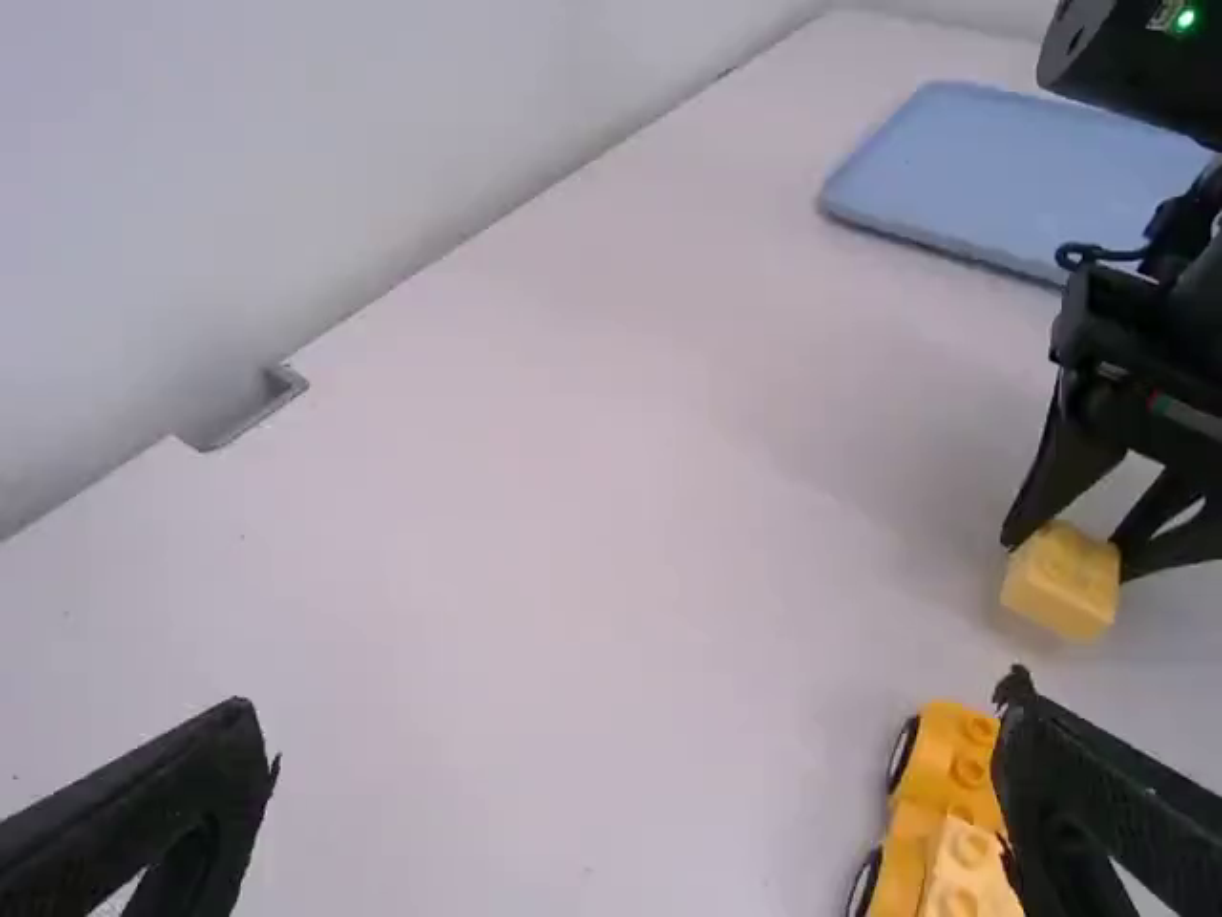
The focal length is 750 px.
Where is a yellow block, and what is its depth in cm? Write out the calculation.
Location: (1064, 583)
Endpoints: (1043, 625), (1087, 536)
Apparent size = sqrt((1087 - 1043)^2 + (625 - 536)^2) = 99 px
Physical size: about 3.8 cm
Distance = focal length * physical size / apparent size = 750 * 3.8 / 99 = 28.8 cm
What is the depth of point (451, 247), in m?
0.522
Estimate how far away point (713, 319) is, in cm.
44.6
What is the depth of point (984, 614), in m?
0.308
